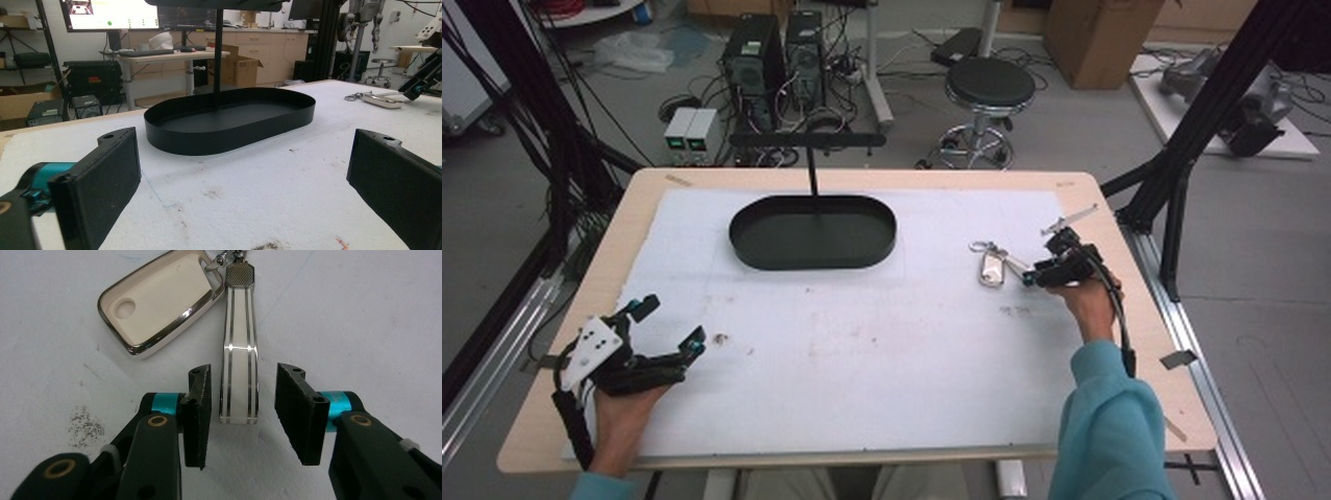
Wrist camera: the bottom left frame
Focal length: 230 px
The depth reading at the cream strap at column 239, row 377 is 10.5 centimetres.
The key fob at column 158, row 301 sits 12.2 centimetres from the camera.
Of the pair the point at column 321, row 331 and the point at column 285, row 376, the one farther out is the point at column 321, row 331.
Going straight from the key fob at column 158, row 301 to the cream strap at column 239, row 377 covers 6.1 centimetres.
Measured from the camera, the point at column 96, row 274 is 13.7 centimetres away.
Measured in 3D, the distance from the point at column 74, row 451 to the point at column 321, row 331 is 14.5 centimetres.
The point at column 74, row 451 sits 11.2 centimetres from the camera.
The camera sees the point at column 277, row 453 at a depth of 11.2 centimetres.
